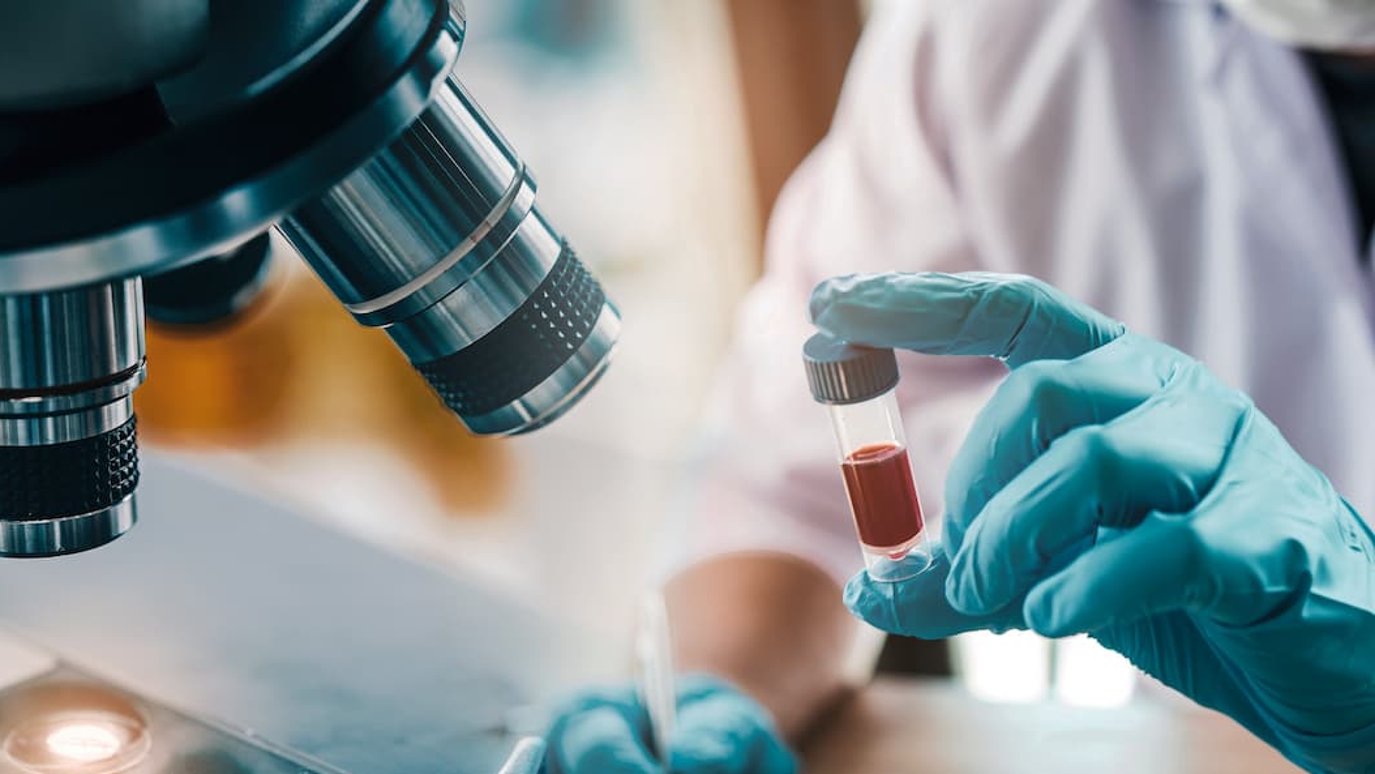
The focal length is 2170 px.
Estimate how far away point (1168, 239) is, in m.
0.754
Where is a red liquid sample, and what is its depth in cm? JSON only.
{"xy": [883, 497], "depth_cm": 49.1}
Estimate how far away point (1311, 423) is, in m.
0.724
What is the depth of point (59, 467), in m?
0.398
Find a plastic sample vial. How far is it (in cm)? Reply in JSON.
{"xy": [869, 453], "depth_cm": 49.6}
